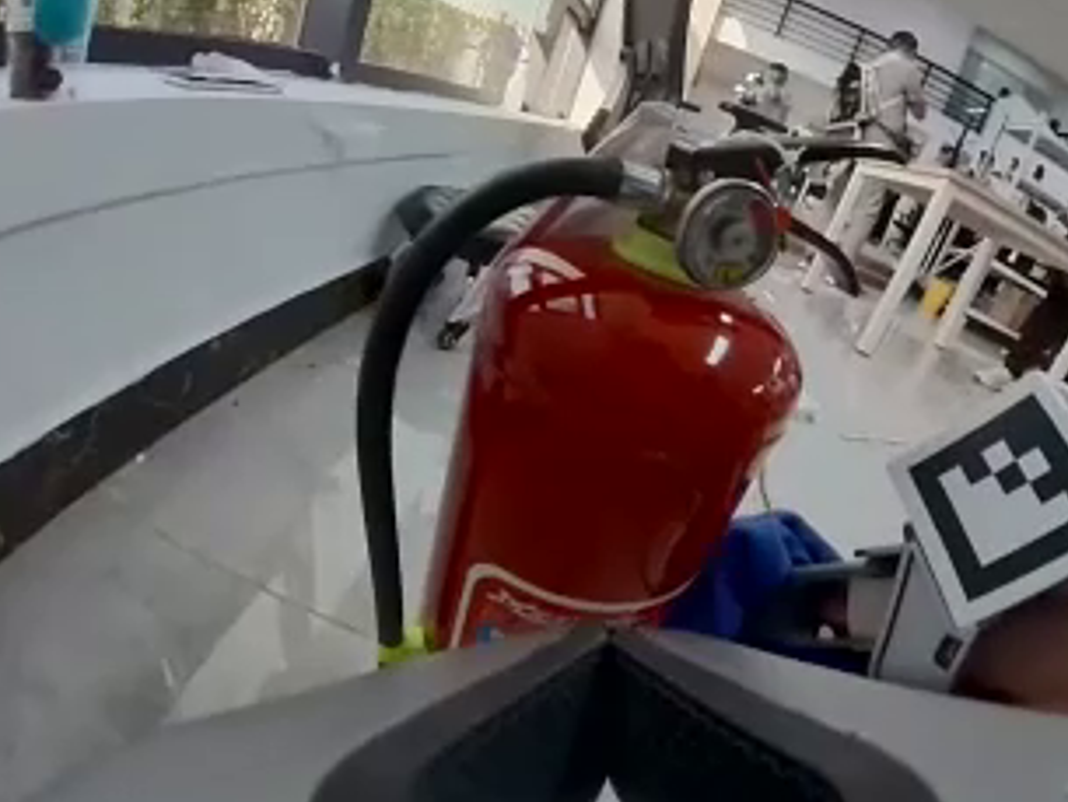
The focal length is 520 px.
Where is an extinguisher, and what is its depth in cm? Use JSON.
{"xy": [628, 390], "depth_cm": 15.8}
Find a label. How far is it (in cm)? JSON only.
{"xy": [505, 604], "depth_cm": 19.9}
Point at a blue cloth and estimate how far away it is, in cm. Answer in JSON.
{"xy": [768, 548], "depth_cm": 22.1}
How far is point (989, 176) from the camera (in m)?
4.058
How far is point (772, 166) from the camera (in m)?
0.174
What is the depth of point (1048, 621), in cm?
12.4
